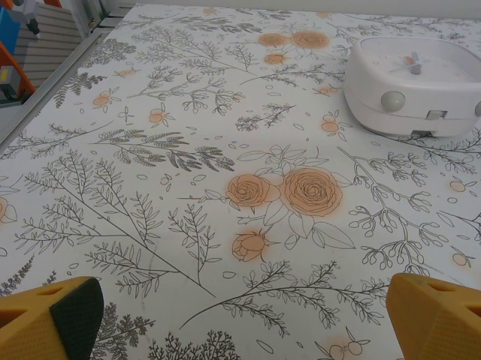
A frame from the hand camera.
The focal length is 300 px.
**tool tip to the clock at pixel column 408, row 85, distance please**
Around 16.9 centimetres to the clock at pixel column 408, row 85.

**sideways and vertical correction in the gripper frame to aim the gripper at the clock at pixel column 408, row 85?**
Move 10.5 centimetres to the right and 4.6 centimetres up.

